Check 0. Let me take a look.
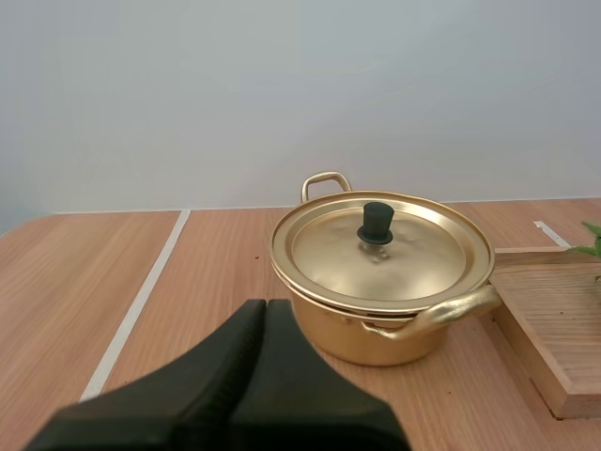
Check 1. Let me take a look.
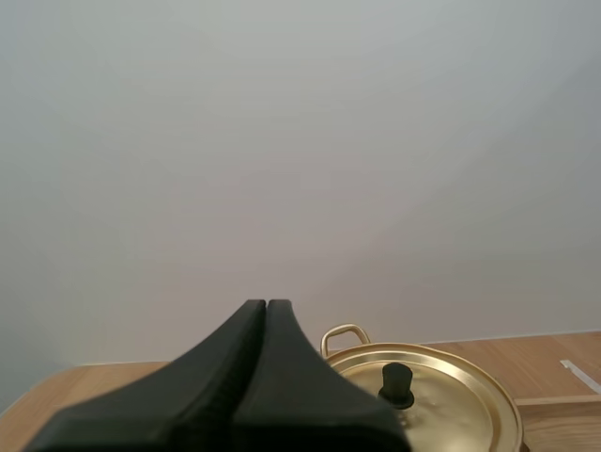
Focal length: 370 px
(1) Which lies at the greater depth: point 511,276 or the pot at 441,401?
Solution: Of point 511,276 and the pot at 441,401, the one farther from the camera is point 511,276.
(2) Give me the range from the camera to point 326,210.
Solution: The camera sees point 326,210 at a depth of 45.4 cm.
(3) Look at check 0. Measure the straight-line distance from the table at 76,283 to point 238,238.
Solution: The distance of the table at 76,283 from point 238,238 is about 16.9 cm.
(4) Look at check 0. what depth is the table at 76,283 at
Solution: The camera is separated from the table at 76,283 by 36.1 cm.
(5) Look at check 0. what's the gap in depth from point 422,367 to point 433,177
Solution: Depth-wise, point 433,177 exceeds point 422,367 by 21.2 cm.
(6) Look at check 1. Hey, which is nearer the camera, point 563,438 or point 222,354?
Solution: Between point 222,354 and point 563,438, the nearer to the camera turns out to be point 222,354.
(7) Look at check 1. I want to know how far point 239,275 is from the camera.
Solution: The picture puts point 239,275 at a depth of 47.3 cm.
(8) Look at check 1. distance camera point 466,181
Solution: From where the picture was taken, point 466,181 is about 44.8 cm away.
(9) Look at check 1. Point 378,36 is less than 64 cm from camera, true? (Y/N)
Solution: Y
